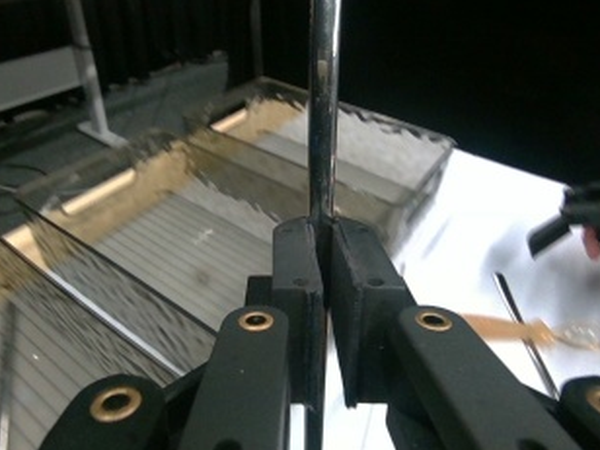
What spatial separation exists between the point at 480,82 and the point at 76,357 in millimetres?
1093

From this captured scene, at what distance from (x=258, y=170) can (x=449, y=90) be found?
895 mm

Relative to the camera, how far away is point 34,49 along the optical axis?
1.774 metres

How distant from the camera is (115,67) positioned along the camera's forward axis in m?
2.186

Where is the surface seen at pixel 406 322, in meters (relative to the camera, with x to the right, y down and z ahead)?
(0.017, 0.016, 0.069)

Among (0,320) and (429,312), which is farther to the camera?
(0,320)

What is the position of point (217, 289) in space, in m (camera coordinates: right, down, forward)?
(-0.072, 0.056, 0.365)

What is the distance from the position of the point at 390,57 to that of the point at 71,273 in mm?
1067

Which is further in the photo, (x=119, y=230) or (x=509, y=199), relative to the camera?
(x=509, y=199)

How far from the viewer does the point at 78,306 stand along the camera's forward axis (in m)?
0.253

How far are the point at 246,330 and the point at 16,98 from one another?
1.789 m

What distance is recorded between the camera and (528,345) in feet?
1.156

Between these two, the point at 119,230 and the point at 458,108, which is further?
the point at 458,108

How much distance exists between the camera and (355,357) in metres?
0.079

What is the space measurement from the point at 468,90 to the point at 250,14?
2.418 ft

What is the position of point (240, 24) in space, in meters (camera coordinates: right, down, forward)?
(-0.203, -0.681, 1.425)

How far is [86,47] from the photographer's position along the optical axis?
1.537 metres

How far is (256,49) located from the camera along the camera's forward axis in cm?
142.4

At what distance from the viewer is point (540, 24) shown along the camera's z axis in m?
0.961

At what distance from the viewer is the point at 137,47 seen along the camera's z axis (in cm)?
225.1

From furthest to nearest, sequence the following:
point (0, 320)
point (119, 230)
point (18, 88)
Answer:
point (18, 88)
point (119, 230)
point (0, 320)

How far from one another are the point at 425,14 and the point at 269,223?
0.924 metres

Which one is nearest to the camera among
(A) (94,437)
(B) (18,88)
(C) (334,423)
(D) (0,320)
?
(A) (94,437)
